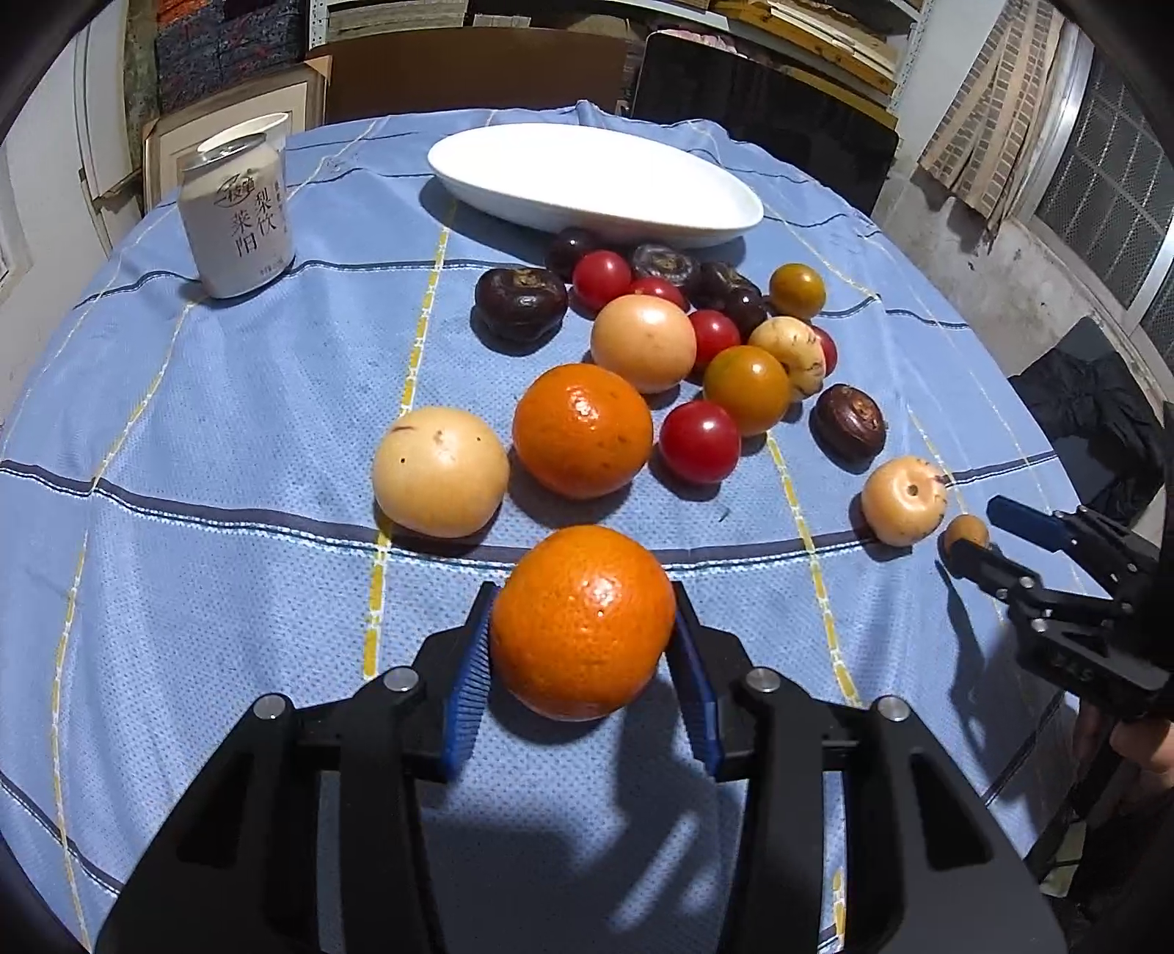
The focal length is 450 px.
(1) Reading the picture as a north-up map, is the pale round fruit seen at (442,465) further south than the orange seen at (580,621)?
Solution: no
(2) Nudging the blue cloth seen at (250,594) so it sits further from the image's vertical centre line means moving it which way, right or left?
Solution: left
